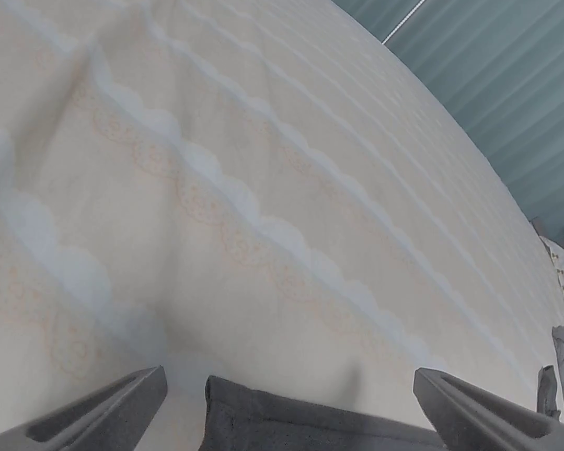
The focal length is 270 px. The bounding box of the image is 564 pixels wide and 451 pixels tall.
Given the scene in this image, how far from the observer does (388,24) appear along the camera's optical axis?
3.417 ft

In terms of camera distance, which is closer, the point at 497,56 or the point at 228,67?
the point at 228,67

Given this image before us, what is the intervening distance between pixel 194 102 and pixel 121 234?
0.321 feet

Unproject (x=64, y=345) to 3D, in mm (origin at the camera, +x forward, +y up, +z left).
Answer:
(66, -36, 68)

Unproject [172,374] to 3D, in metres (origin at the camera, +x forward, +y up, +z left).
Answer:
(0.080, -0.050, 0.037)

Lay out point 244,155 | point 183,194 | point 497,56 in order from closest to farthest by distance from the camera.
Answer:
point 183,194 → point 244,155 → point 497,56

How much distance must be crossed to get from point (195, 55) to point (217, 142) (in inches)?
3.67

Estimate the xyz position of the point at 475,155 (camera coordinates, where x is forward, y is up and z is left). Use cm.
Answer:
(74.1, 23.2, -61.5)

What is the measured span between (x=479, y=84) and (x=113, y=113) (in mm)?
1492

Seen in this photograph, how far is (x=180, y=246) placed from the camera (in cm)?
10.5

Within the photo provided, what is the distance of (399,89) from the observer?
0.511 metres

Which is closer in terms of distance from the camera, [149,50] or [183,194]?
[183,194]

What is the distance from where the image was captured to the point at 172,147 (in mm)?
127

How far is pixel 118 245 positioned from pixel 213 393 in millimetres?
63

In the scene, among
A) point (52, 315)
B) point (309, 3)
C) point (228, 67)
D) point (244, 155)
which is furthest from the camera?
point (309, 3)

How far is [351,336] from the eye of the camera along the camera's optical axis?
12.8cm

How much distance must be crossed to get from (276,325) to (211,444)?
0.174ft

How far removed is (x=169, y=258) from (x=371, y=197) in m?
0.158

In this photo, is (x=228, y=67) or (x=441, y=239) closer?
(x=228, y=67)

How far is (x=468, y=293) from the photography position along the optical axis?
0.741ft

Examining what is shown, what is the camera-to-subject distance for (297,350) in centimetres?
10.9

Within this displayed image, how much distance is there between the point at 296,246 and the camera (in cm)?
13.8

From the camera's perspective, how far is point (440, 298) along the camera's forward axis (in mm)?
192
